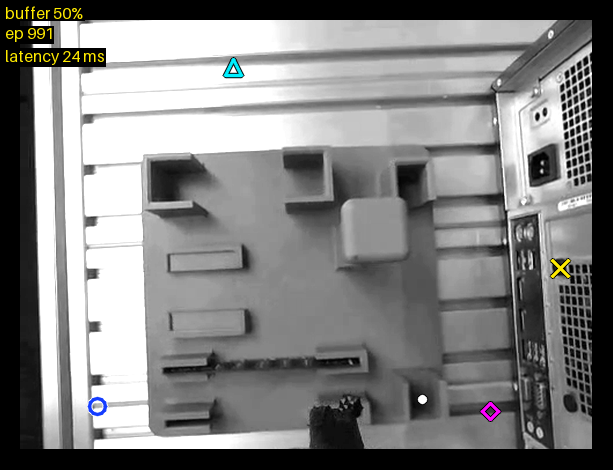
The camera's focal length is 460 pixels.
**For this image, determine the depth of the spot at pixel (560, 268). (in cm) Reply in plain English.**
The spot at pixel (560, 268) appears at a camera distance of 27.3 cm.

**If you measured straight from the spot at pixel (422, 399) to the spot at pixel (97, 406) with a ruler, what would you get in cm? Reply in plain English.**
The spot at pixel (97, 406) lies at a distance from the spot at pixel (422, 399) of about 23.9 cm.

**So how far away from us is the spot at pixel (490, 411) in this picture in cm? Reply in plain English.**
The camera is separated from the spot at pixel (490, 411) by 34.1 cm.

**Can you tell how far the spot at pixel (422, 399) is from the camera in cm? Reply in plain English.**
The z-distance from the camera to the spot at pixel (422, 399) is 31.5 cm.

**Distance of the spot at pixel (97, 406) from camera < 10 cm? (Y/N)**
N.

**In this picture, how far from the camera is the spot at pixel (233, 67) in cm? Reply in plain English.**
The distance from the camera to the spot at pixel (233, 67) is 35.9 cm.

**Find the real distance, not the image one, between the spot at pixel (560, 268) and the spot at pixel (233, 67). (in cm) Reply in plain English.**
The spot at pixel (560, 268) and the spot at pixel (233, 67) sit about 27.1 cm from each other.

